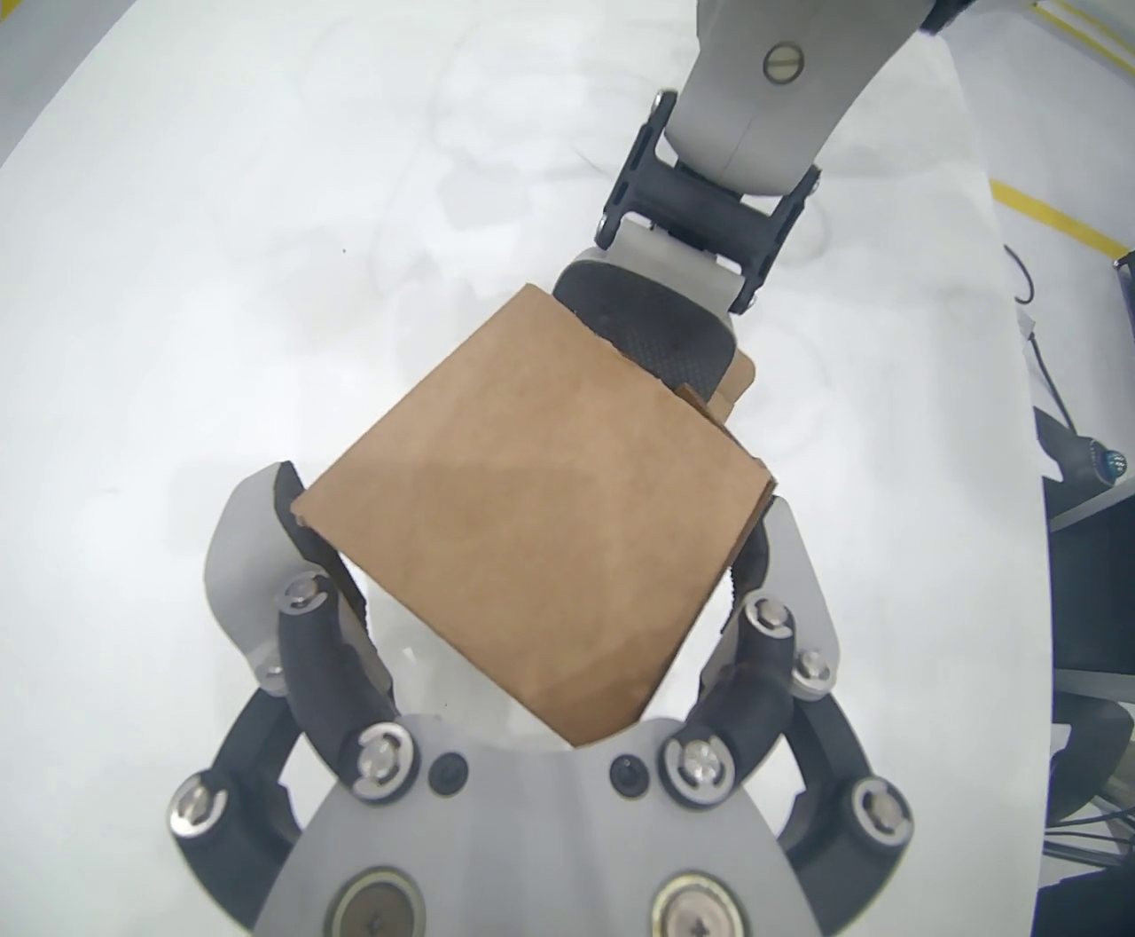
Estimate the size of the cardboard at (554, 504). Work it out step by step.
Actual size ~ 8.2 cm
Endpoints: (413, 388), (693, 620)
Size in the image = sqrt((693 - 413)**2 + (620 - 388)**2) = 364 px
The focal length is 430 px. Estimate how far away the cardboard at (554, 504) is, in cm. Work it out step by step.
Depth = focal length * actual size / size in the image = 430 * 8.2 / 364 = 9.7 cm
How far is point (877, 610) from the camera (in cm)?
19.2
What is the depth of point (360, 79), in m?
0.217
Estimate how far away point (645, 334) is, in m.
0.126
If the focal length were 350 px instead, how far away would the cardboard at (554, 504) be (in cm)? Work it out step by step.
Depth = focal length * actual size / size in the image = 350 * 8.2 / 364 = 7.9 cm
